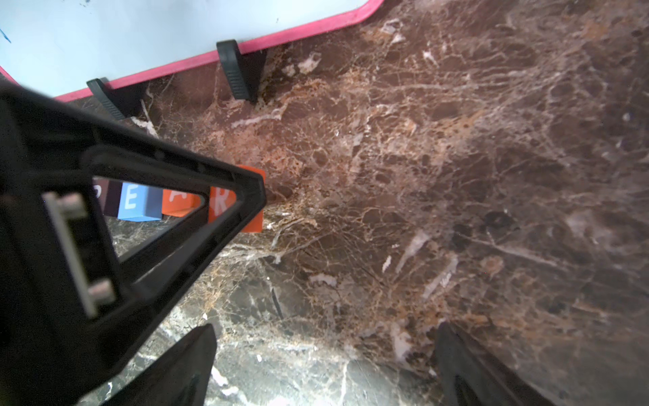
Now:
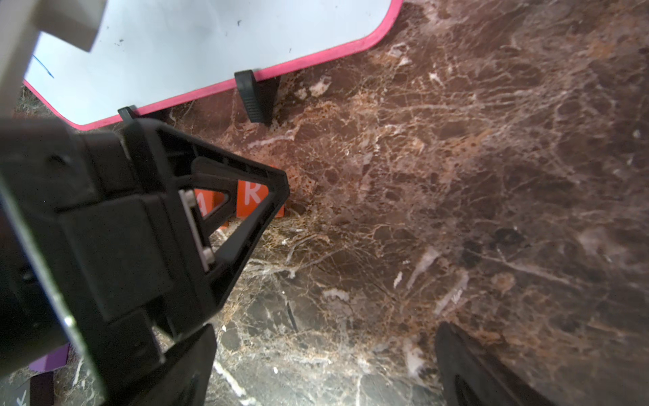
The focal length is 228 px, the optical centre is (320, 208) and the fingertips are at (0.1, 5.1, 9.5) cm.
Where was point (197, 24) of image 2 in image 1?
out of view
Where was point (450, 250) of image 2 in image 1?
[440, 234]
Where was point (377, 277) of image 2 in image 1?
[365, 261]
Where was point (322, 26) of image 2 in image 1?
out of view
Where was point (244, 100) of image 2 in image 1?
[228, 76]
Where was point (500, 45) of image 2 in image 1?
[495, 23]
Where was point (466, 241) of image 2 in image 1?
[456, 224]
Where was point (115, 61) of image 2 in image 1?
[82, 25]
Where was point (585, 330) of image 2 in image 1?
[570, 311]
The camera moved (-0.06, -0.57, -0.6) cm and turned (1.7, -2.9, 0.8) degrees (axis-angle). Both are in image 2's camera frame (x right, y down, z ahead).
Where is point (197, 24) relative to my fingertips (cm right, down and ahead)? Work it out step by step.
Match in image 1: out of view, so can't triangulate
Estimated depth: about 14.8 cm
Right of the camera: about -8.1 cm
Down from the camera: about -11.2 cm
Offset = (right, down, depth) - fingertips = (-8.1, -11.2, 14.8) - (0.1, 5.1, 9.5) = (-8.2, -16.3, 5.3) cm
Would the fingertips close on that exact spot? no
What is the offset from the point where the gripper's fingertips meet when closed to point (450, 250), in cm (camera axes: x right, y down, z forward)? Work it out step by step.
Match in image 1: (440, 234)
Lens distortion: small
With the camera's turn undone = (440, 234) rotated by (-1.7, 2.9, -0.8) degrees = (456, 240)
Parallax in y = 240 - 250 = -10 px
Pixels from centre = 240 - 208 = 32 px
Depth = (focal length * move down - pixels from centre * move ahead) / parallax = (228 * (-0.57) - 32 * (-0.6)) / (-10) = (-129.96 - (-19.2)) / (-10) = -110.76 / (-10) = 11.1 cm
Right of the camera = (x - centre x) * depth / focal length = (450 - 320) * 11.1 / 228 = 6.3 cm
Down from the camera = (y - centre y) * depth / focal length = (250 - 208) * 11.1 / 228 = 2.0 cm
Offset = (right, down, depth) - fingertips = (6.3, 2.0, 11.1) - (0.1, 5.1, 9.5) = (6.2, -3.1, 1.6) cm
Would the fingertips close on that exact spot? no
